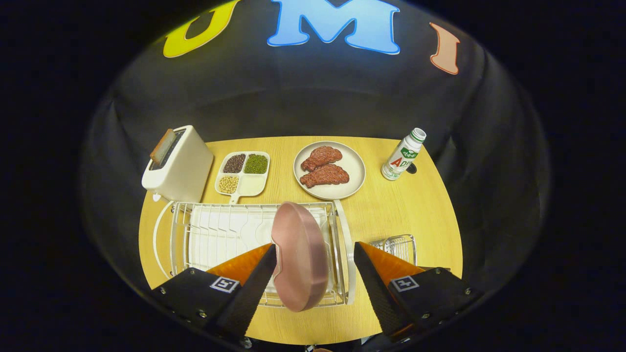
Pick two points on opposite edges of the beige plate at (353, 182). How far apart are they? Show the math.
Actual size ≈ 20.2 cm
Opposite edges: (293, 170), (365, 170)
Size in pixels = 365 - 293 = 72 px
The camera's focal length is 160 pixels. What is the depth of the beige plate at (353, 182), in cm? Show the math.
Distance from the camera = focal length × actual size / size in pixels = 160 × 20.2 / 72 = 44.9 cm
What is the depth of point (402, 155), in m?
0.356
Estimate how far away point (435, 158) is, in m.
0.728
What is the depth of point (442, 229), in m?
0.358
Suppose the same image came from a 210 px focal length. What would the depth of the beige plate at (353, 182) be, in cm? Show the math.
Distance from the camera = focal length × actual size / size in pixels = 210 × 20.2 / 72 = 58.9 cm
